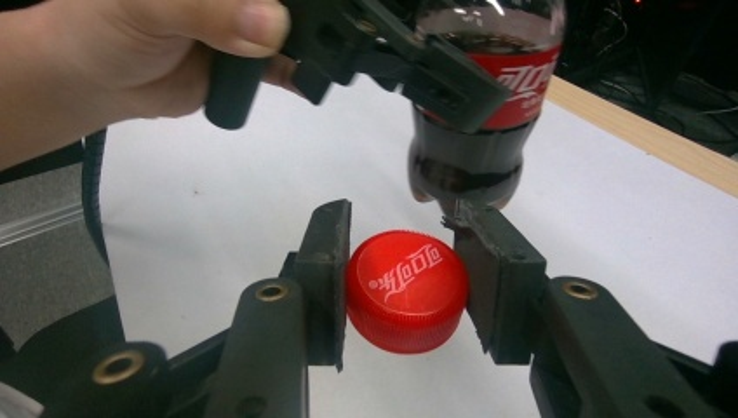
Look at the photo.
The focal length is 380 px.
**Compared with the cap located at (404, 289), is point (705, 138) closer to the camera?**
No.

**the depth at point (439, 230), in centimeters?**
32.3

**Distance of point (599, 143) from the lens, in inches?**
15.8

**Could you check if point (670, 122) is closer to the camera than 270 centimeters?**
Yes.

